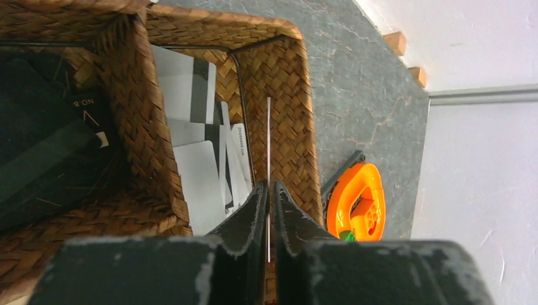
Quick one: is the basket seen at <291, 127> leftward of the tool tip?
no

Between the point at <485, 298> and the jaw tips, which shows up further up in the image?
the jaw tips

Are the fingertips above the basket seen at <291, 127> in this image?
no

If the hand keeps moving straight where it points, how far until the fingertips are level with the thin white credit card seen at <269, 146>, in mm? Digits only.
67

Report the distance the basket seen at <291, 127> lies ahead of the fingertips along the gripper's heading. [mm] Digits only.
69

